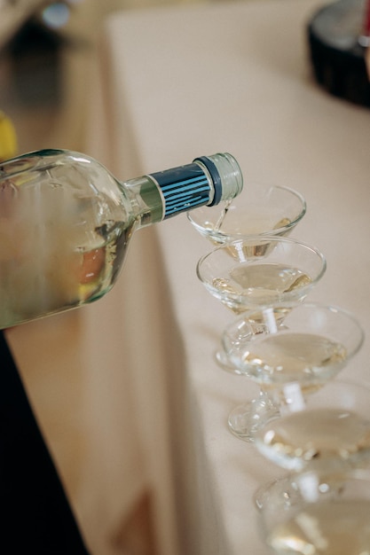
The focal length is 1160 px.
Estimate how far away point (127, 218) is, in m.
0.788
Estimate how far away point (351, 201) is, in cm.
101.7
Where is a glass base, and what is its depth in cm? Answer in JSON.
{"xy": [251, 418], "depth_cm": 73.1}
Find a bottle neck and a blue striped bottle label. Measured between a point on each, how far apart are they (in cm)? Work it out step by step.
Bottle neck: pixel (185, 188), depth ≈ 77.4 cm
Blue striped bottle label: pixel (183, 188), depth ≈ 77.5 cm
Difference in the image plane ≈ 0.1 cm
Depth difference = 77.5 - 77.4 = 0.1 cm
Distance = √(difference in the image plane² + depth difference²) = √(0.1² + 0.1²) = 0.1 cm
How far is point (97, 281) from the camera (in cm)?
78.4
